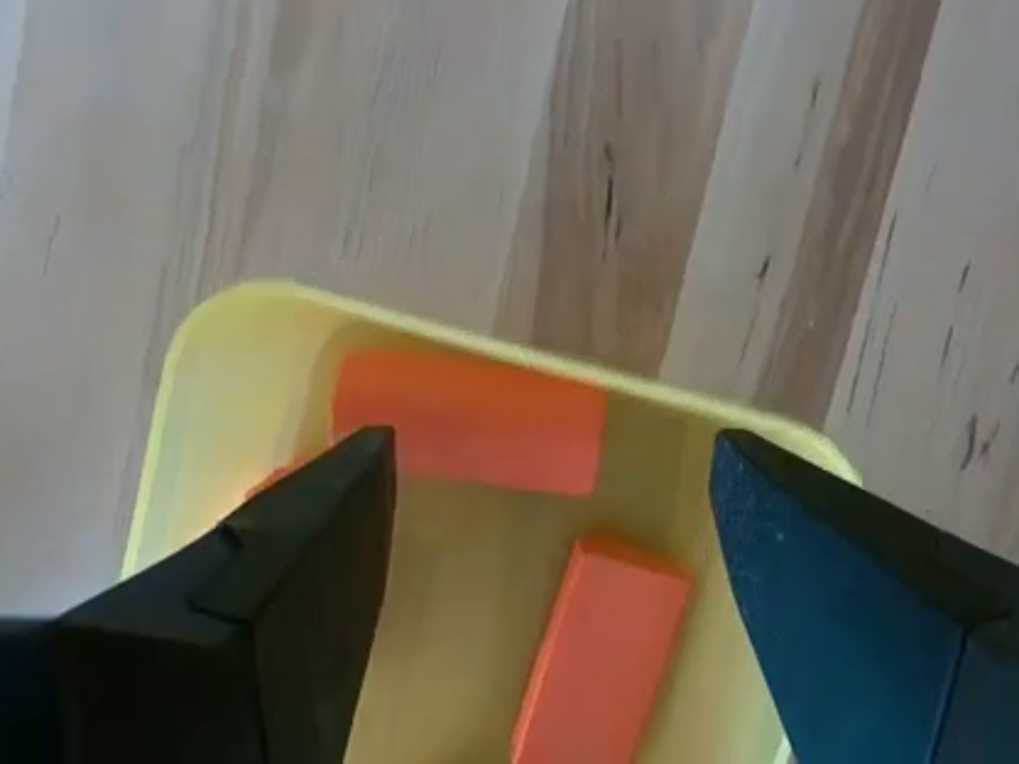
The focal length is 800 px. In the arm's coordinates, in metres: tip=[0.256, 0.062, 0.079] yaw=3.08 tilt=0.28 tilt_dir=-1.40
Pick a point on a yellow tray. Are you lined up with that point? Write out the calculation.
Yellow tray: at (481, 539)
Where the gripper would land: (561, 395)
Error right in the image ≈ -0.019 m
Error up in the image ≈ -0.042 m
Image right, in the arm's axes = (cos(yaw), sin(yaw)) = (cos(3.08), sin(3.08)) = (-0.998, 0.062)
Image up, in the arm's axes = (-sin(yaw), cos(yaw)) = (-0.062, -0.998)
Move = error right × image right + error up × image up = -0.019 × (-0.998, 0.062) + (-0.042) × (-0.062, -0.998) = (0.022, 0.041) m
Goal = tip + move = (0.256, 0.062) + (0.022, 0.041) = (0.278, 0.103) m
Distance to move = √(0.022² + 0.041²) = 0.047 m
Lined up (within 0.02 m)? 0.047 ≥ 0.02, so no
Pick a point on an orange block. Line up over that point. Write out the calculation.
Orange block: at (601, 664)
Where the gripper would land: (561, 395)
Error right in the image ≈ 0.011 m
Error up in the image ≈ -0.068 m
Image right, in the arm's axes = (cos(yaw), sin(yaw)) = (cos(3.08), sin(3.08)) = (-0.998, 0.062)
Image up, in the arm's axes = (-sin(yaw), cos(yaw)) = (-0.062, -0.998)
Move = error right × image right + error up × image up = 0.011 × (-0.998, 0.062) + (-0.068) × (-0.062, -0.998) = (-0.007, 0.069) m
Goal = tip + move = (0.256, 0.062) + (-0.007, 0.069) = (0.249, 0.131) m
Distance to move = √((-0.007)² + 0.069²) = 0.069 m
Lined up before moving (within 0.02 m)? 0.069 ≥ 0.02, so no
